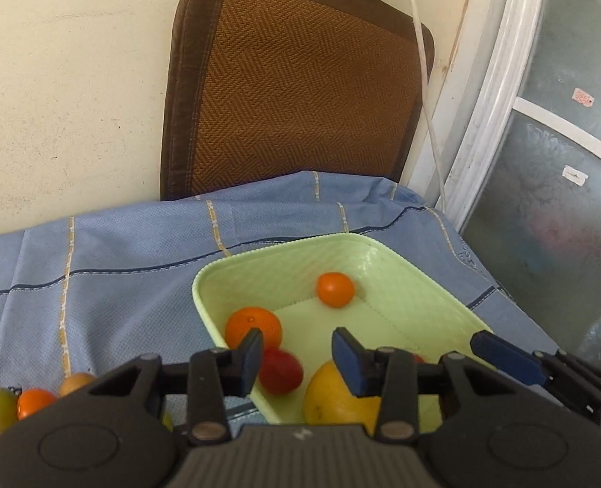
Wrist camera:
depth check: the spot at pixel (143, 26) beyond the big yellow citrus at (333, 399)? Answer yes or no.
yes

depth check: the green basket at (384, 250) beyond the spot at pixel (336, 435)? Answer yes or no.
yes

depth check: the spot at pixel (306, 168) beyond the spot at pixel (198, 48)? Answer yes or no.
yes

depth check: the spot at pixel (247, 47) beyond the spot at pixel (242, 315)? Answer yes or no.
yes

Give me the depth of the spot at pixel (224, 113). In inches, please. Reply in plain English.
Approximately 12.3 in.

